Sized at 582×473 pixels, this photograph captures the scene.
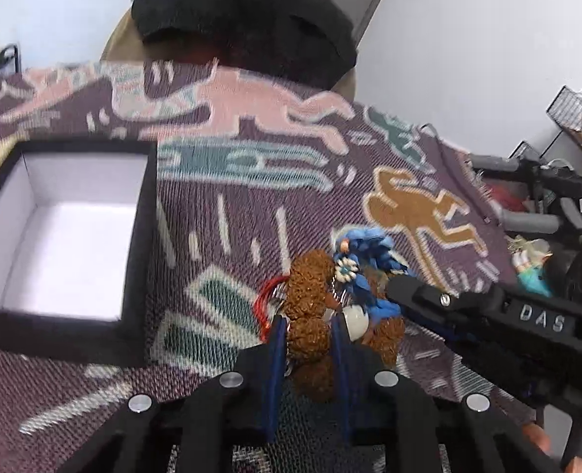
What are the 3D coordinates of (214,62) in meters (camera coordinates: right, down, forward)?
(-0.143, -0.318, 0.478)

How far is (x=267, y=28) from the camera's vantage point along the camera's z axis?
0.477m

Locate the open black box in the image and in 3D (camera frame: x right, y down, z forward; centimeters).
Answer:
(136, 252), at (-6.8, 0.6, 12.2)

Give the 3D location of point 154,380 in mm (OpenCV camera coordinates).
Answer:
(-73, 74, 134)

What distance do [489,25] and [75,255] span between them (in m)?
1.253

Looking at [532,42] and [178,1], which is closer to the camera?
[178,1]

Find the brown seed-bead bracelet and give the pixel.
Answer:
[307, 301]

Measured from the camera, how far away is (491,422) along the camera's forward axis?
0.052m

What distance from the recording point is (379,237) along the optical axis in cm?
19.5

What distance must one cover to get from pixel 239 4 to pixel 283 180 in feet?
1.414

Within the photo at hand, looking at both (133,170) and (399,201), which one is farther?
(399,201)

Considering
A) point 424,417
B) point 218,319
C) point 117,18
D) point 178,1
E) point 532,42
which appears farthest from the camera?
point 117,18

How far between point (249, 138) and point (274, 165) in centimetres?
4.7

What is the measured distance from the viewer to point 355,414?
2.66 inches

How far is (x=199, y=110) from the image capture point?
0.305 m

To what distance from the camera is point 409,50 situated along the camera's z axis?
1.097 metres

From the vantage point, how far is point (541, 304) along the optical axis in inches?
3.38

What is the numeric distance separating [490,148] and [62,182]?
3.437 ft

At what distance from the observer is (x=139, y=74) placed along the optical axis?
0.298 m
